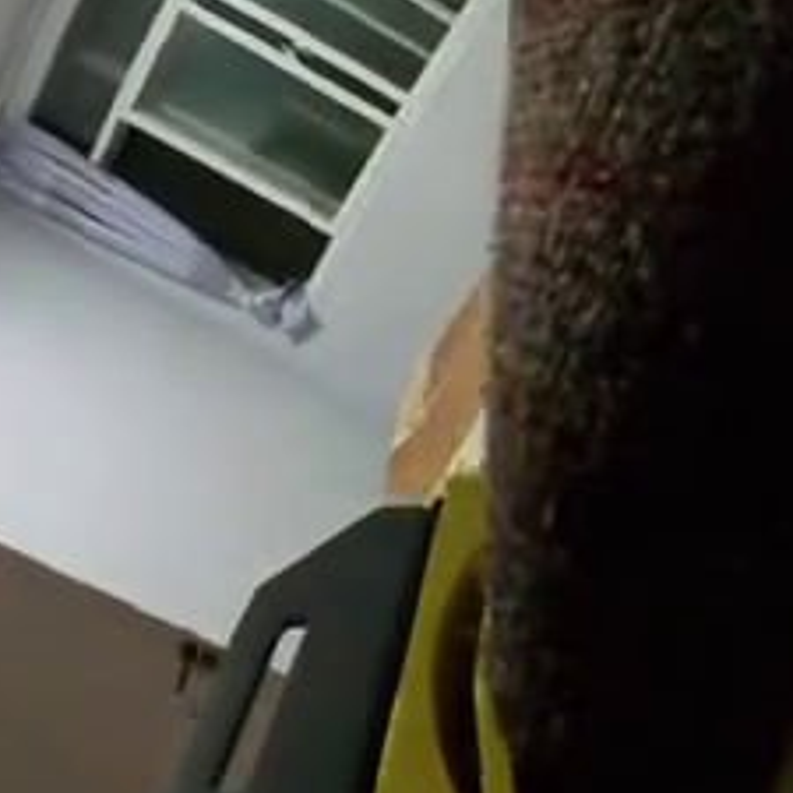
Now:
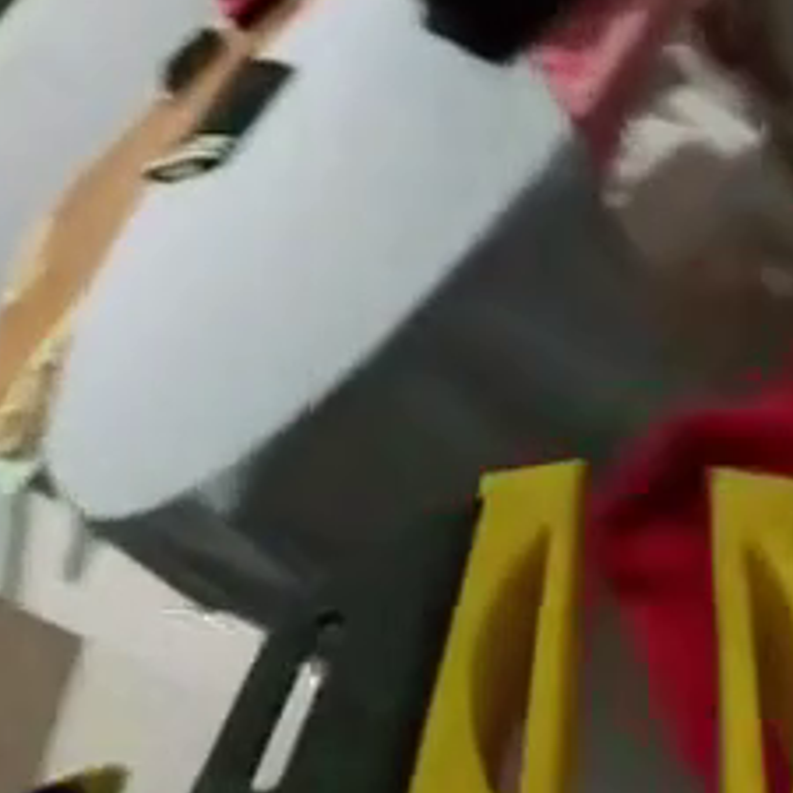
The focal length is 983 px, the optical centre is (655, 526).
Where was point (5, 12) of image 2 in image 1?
[356, 177]
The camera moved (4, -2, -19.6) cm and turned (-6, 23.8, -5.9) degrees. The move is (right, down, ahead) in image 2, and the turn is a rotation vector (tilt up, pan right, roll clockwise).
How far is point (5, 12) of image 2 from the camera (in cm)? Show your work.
Match in image 1: (356, 177)
Lens distortion: too large to triangulate
Estimated depth ≈ 387.3 cm
